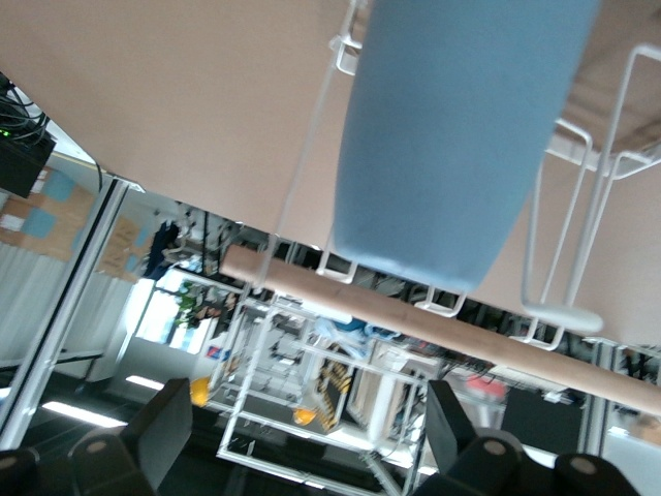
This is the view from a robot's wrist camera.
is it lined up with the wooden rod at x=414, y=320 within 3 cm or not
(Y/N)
N
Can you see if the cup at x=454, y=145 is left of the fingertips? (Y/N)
N
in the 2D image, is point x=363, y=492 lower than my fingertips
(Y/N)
Y
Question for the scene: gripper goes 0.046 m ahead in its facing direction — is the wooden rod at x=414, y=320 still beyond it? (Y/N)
N
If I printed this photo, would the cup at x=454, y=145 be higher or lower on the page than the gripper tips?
higher
